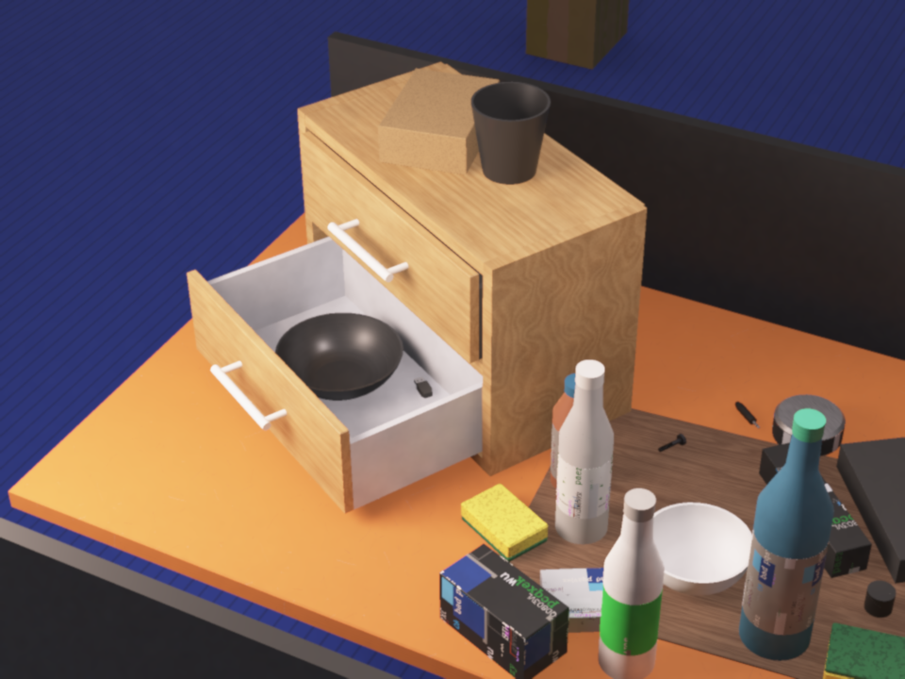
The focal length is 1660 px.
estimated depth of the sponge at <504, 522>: 1.87 meters
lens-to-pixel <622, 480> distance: 1.96 meters
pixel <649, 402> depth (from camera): 2.08 meters
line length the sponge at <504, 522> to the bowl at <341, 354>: 0.37 meters
